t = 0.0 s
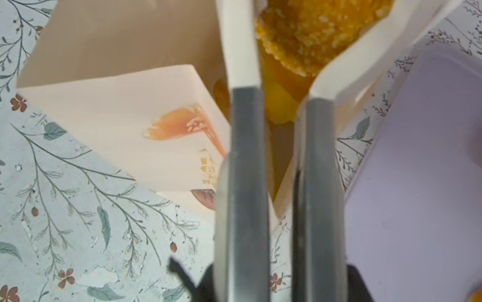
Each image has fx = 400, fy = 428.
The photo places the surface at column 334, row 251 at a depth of 7.7cm.
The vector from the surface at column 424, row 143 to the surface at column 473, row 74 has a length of 9.8cm.
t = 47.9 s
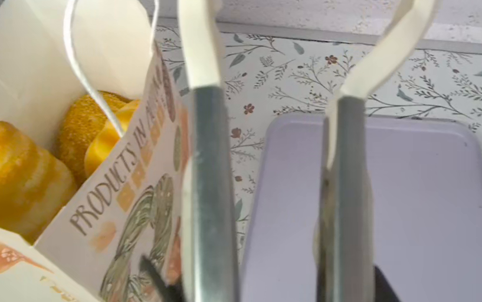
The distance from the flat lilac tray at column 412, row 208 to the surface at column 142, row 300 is 29.3cm.
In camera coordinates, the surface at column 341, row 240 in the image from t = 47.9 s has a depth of 7.8cm.
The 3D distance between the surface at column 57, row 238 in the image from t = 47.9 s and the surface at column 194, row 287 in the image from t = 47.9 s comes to 19.0cm.
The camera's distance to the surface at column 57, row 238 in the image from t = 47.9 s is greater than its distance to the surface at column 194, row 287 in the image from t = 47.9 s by 16.6cm.
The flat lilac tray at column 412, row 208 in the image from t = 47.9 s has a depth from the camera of 45.6cm.
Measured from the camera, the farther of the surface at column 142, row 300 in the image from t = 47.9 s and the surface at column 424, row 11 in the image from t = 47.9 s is the surface at column 142, row 300 in the image from t = 47.9 s.
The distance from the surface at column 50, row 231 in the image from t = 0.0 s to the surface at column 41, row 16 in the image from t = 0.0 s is 21.2cm.
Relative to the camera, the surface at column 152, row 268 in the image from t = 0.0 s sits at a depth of 38.4cm.
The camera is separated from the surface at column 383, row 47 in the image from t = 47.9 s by 9.0cm.
